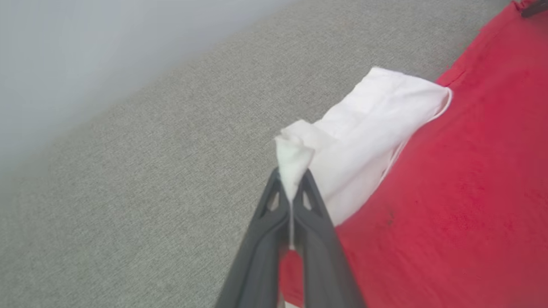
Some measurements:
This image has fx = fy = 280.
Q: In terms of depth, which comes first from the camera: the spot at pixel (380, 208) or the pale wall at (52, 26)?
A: The spot at pixel (380, 208).
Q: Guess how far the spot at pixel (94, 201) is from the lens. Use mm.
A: Around 265 mm.
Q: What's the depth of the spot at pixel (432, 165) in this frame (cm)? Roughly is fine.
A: Around 22 cm.
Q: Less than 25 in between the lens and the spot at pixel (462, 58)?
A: Yep.
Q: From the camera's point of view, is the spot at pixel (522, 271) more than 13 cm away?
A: Yep.
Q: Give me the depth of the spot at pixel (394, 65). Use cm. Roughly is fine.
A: Around 28 cm.
